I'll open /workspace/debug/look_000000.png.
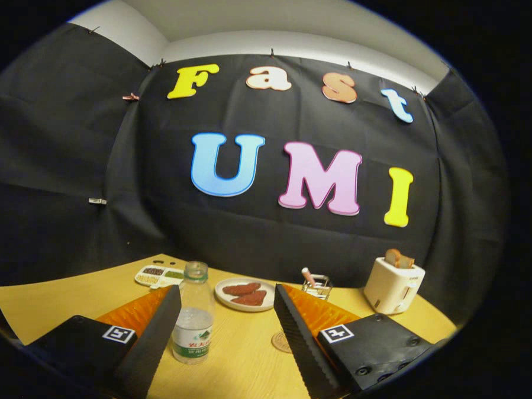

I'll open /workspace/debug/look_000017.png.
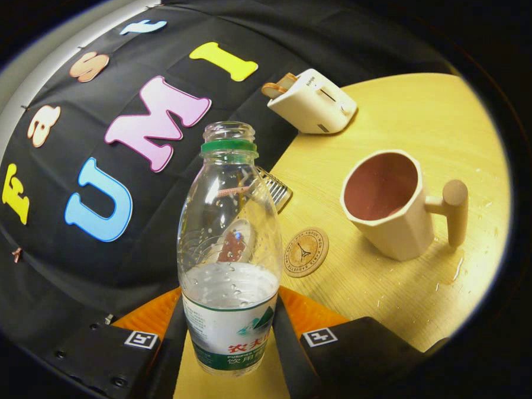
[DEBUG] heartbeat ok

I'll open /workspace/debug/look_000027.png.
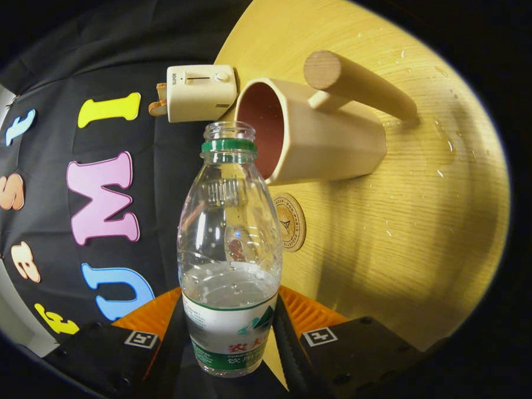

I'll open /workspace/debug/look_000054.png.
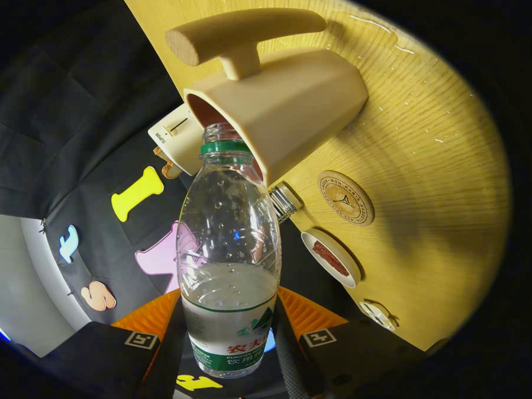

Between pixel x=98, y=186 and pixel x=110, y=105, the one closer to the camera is pixel x=110, y=105.
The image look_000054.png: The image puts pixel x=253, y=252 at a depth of 3.7 inches.
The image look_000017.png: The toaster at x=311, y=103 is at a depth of 15.9 inches.
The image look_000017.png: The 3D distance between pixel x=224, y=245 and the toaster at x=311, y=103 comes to 17.6 inches.
